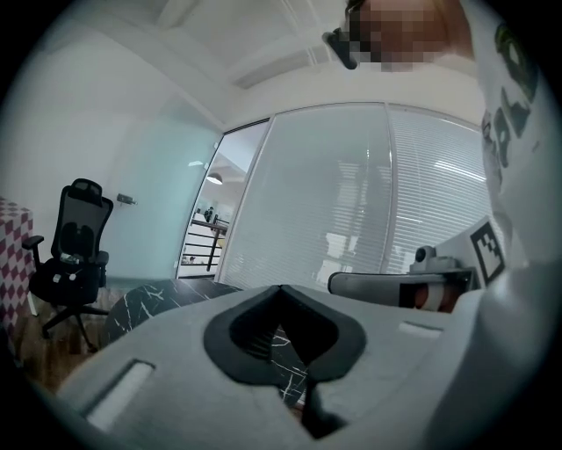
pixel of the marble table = <168, 300>
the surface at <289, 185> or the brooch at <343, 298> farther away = not in view
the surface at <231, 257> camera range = 105.5 centimeters
